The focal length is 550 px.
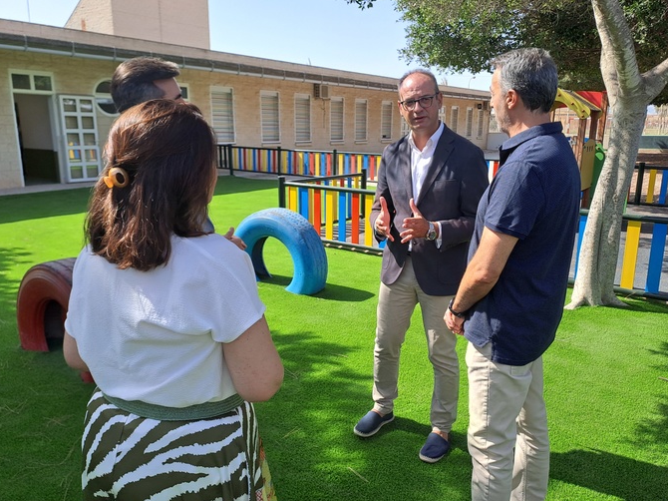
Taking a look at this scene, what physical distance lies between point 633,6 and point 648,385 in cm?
1012

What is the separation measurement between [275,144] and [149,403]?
21.9 meters

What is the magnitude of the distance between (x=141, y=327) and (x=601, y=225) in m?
5.36

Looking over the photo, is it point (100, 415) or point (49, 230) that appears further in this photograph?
point (49, 230)

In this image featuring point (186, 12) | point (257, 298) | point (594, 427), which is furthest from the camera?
point (186, 12)

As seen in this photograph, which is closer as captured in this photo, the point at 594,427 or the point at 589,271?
the point at 594,427

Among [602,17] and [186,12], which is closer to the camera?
[602,17]

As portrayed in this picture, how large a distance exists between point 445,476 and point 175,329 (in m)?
2.17

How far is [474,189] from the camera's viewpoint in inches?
116

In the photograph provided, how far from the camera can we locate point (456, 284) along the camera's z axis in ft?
9.71

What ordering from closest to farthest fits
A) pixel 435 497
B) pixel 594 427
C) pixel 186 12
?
pixel 435 497
pixel 594 427
pixel 186 12

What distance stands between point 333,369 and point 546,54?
2921mm

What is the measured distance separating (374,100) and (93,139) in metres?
15.3

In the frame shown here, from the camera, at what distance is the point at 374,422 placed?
338 cm

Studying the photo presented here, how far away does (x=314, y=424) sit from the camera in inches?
138

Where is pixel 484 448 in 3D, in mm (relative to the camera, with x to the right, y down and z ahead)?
(605, 797, 2186)

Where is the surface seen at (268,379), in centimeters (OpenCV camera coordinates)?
(-18, 35, 147)

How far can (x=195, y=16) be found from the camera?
124 feet

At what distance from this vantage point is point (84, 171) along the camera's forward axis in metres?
16.6

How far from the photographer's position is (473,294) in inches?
83.6

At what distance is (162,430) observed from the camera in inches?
58.0

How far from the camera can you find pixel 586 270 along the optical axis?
568cm

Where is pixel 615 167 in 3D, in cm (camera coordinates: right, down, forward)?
(286, -84, 551)
